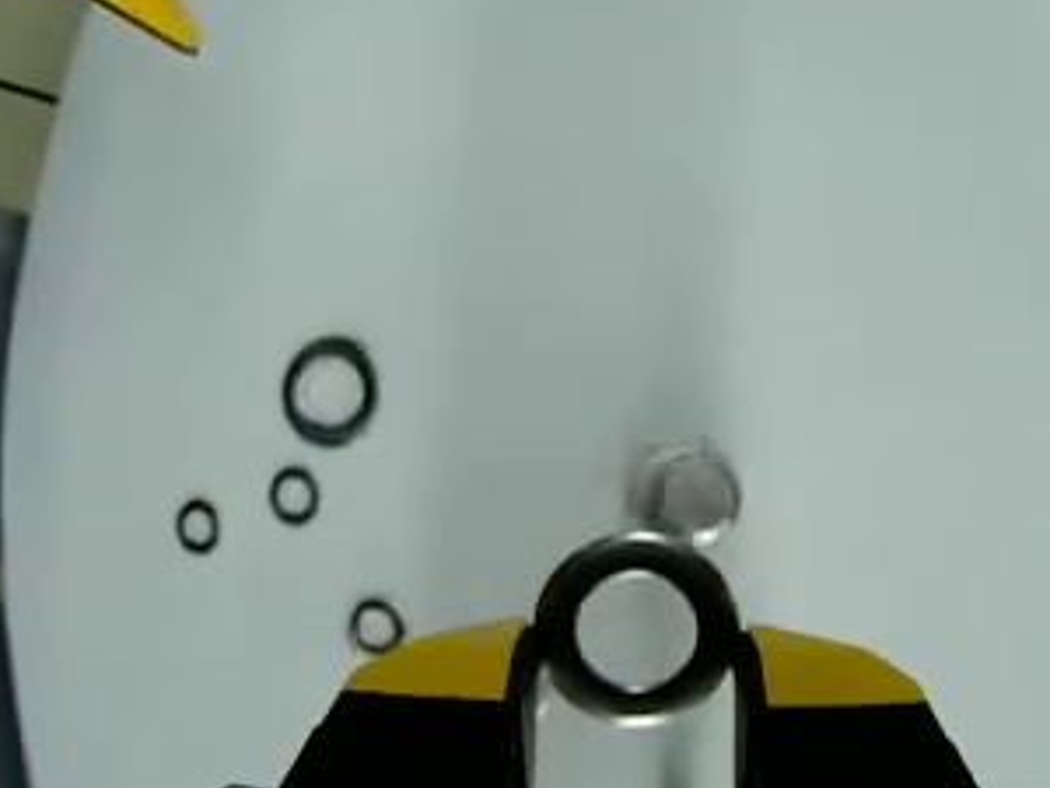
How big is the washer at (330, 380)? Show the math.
Physical span: about 3.5 cm
Endpoints: (330, 337), (330, 446)
Span in pixels = 446 - 337 = 109 px
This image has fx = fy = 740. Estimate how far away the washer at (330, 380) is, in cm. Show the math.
Distance from the camera = focal length * physical span / span in pixels = 740 * 3.5 / 109 = 23.8 cm
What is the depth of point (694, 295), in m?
0.229
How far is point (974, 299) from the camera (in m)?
0.226
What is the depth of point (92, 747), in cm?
19.5
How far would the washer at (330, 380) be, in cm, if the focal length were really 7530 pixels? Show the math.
Distance from the camera = focal length * physical span / span in pixels = 7530 * 3.5 / 109 = 241.8 cm
